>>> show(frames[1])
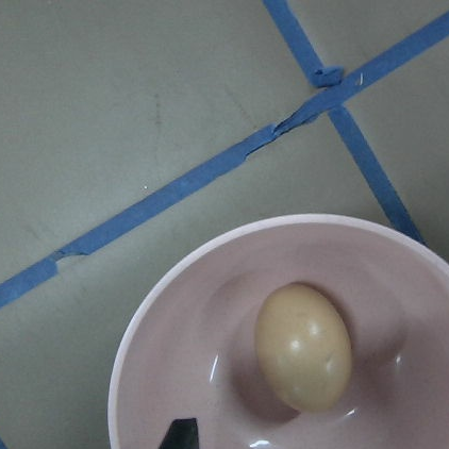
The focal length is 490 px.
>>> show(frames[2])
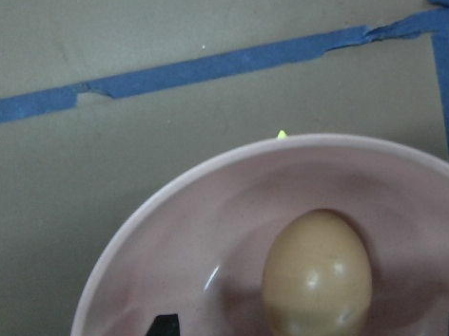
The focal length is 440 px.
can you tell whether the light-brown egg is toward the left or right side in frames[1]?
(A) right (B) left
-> A
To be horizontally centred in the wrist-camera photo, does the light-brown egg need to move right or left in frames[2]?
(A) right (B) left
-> B
